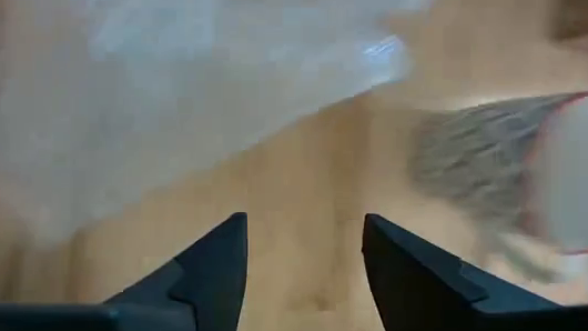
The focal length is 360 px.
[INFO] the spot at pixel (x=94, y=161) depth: 19.3 cm
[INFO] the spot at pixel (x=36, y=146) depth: 18.3 cm
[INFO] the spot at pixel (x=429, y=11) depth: 25.5 cm
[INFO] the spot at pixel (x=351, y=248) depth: 25.5 cm
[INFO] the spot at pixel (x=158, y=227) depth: 20.9 cm
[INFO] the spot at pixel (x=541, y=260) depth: 31.7 cm
